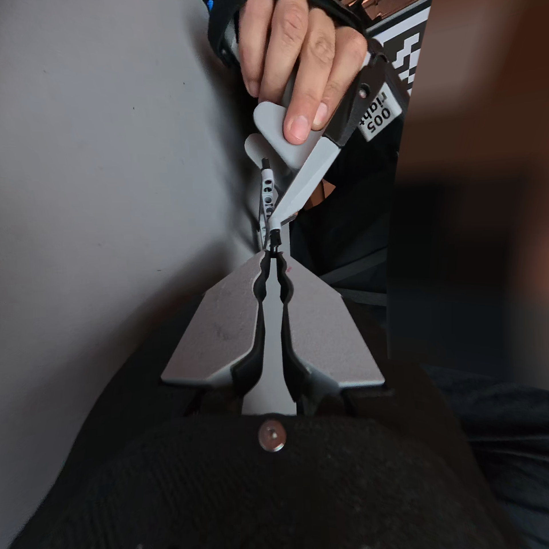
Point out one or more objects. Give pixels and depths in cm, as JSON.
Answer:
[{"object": "small black pin", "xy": [274, 239], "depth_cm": 14.3}]

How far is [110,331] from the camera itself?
8.2cm

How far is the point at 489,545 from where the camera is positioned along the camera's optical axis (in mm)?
37

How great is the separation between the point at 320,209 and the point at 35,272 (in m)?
0.379

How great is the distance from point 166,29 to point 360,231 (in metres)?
0.291

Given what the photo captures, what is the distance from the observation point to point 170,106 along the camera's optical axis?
0.136 metres

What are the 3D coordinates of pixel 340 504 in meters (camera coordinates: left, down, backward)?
(-0.012, 0.041, -0.041)

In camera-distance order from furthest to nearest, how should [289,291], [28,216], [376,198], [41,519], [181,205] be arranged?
1. [376,198]
2. [181,205]
3. [289,291]
4. [28,216]
5. [41,519]

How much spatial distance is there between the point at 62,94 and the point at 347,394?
5.39 inches

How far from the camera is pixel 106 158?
9.3 centimetres

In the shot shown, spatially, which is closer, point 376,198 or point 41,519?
point 41,519

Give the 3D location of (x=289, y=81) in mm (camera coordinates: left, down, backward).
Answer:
(-11, -133, -159)

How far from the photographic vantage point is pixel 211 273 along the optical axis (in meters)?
0.142

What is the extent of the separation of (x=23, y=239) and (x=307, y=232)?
0.358 meters

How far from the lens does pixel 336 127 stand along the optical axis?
0.147m

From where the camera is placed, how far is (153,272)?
103mm

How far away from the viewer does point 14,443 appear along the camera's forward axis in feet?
0.183

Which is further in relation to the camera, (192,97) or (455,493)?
(192,97)
